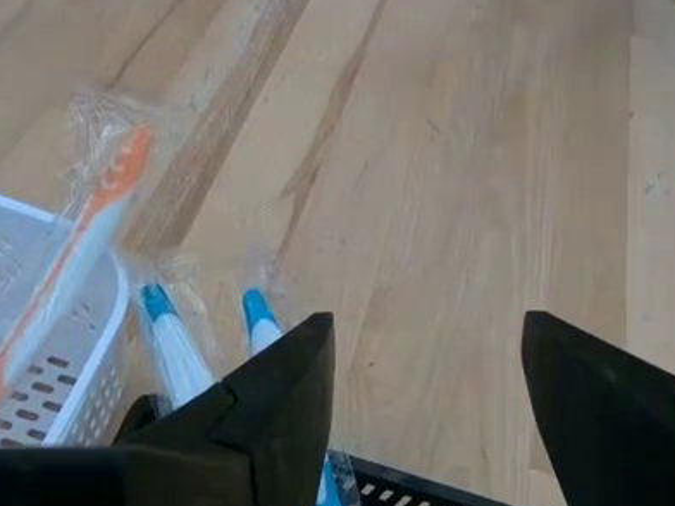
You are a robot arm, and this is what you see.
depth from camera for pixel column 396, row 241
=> Approx. 29.3 cm
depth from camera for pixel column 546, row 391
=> Approx. 9.1 cm
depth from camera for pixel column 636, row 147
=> Approx. 36.1 cm
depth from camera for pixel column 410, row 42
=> Approx. 36.4 cm
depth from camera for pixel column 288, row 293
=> Approx. 26.8 cm
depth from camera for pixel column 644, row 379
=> Approx. 7.2 cm
